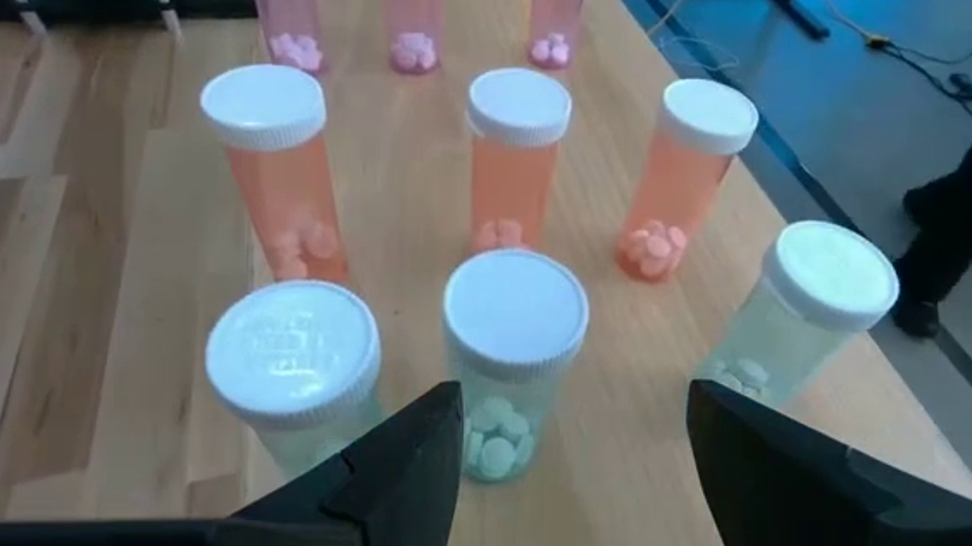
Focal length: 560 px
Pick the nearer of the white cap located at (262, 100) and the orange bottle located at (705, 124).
white cap
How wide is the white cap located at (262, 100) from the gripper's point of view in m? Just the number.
0.026
